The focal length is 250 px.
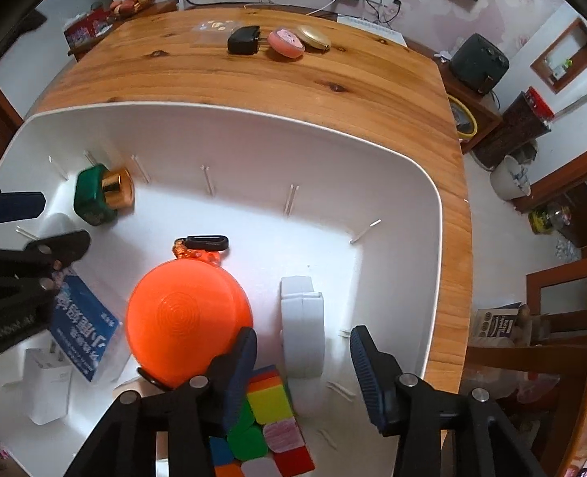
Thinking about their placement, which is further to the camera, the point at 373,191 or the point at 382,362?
the point at 373,191

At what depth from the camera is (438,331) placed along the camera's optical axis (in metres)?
0.170

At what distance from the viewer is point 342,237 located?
180 millimetres

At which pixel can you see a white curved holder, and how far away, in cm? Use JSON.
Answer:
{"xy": [302, 330], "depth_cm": 10.6}

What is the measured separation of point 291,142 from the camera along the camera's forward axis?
0.116m

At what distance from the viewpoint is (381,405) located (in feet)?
0.207

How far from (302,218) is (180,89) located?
0.660 ft

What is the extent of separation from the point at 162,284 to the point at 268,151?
3.50 inches

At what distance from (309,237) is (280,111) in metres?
0.128

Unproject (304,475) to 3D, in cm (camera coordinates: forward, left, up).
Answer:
(12.0, -0.6, -17.0)

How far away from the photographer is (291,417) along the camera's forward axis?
9.3 cm

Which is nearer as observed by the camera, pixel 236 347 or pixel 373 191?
pixel 236 347

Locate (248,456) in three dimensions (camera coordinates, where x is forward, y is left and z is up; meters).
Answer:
(0.083, 0.023, -0.101)

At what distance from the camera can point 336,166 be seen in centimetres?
12.4

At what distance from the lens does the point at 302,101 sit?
8.85 inches

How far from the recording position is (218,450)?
8.2 cm

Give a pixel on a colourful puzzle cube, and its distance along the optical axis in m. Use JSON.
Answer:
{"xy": [268, 424], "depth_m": 0.091}

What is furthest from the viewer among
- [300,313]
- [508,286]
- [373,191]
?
[508,286]

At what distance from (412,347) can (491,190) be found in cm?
154.0

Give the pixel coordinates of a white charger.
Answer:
(49, 383)

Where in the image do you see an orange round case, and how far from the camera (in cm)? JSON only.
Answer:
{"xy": [183, 318], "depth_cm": 11.2}
